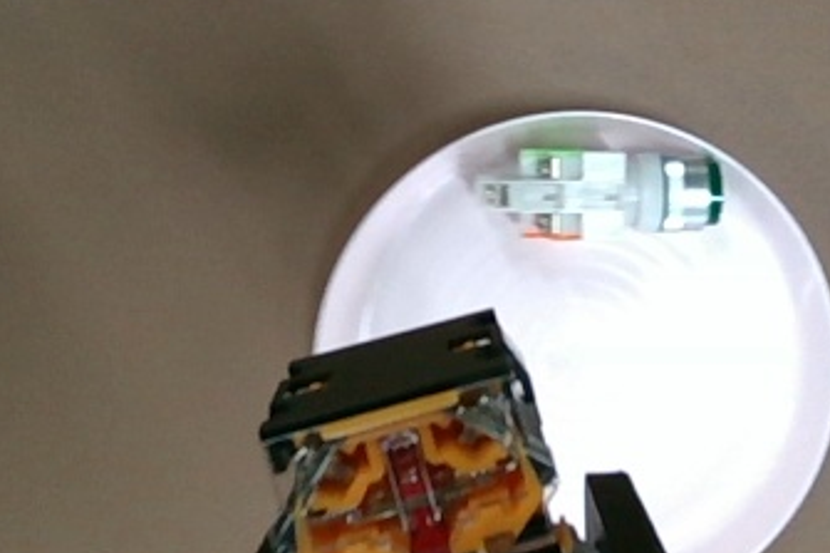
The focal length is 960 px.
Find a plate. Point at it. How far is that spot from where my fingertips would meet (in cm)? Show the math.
Where the fingertips would meet: pixel (468, 517), depth ≈ 16.4 cm
Plate: pixel (677, 350), depth ≈ 35.0 cm
Forward = object depth − fingertip depth = 35.0 − 16.4 = 18.6 cm
Right of the fingertips ≈ 6.4 cm
Down from the fingertips ≈ 0.7 cm
Total distance = √(forward² + right² + down²) = √(18.6² + 6.4² + 0.7²) = 19.7 cm
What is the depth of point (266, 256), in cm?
34.7
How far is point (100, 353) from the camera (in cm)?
34.7
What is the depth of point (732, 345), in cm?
34.9
